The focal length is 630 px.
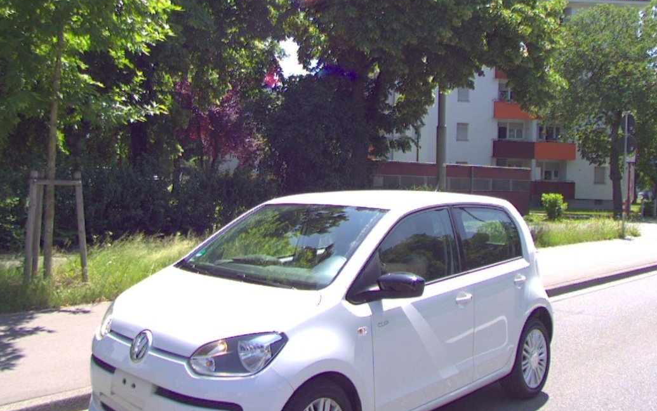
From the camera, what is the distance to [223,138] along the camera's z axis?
3118 centimetres

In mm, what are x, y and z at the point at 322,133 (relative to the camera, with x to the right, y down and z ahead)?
(-173, -1617, 14778)

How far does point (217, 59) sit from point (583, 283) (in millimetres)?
14763

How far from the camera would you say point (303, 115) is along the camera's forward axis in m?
15.0

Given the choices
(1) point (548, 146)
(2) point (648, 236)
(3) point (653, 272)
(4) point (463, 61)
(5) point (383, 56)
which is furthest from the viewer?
(1) point (548, 146)

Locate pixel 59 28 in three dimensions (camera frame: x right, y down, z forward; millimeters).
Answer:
(-2976, -1888, 6602)

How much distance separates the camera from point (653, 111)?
3573 cm

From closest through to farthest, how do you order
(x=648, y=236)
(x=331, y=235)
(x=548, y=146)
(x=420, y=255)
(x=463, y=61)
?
(x=420, y=255) → (x=331, y=235) → (x=463, y=61) → (x=648, y=236) → (x=548, y=146)

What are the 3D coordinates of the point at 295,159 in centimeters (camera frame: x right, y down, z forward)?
(-89, -116, 1655)

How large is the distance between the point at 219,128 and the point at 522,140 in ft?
77.8

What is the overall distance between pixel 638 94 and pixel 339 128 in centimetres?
2068

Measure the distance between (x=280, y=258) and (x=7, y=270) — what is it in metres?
3.78

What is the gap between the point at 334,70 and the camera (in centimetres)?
1848

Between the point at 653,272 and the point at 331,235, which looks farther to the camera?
the point at 653,272

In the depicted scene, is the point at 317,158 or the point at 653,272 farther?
the point at 317,158

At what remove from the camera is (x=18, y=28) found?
6.44 meters

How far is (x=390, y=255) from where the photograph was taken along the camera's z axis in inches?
180

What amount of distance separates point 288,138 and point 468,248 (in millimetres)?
10699

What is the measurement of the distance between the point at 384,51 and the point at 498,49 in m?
3.40

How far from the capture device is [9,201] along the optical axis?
10.1 m

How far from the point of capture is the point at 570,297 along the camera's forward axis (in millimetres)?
9612

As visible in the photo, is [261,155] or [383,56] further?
[261,155]

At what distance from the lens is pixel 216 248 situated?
4416mm
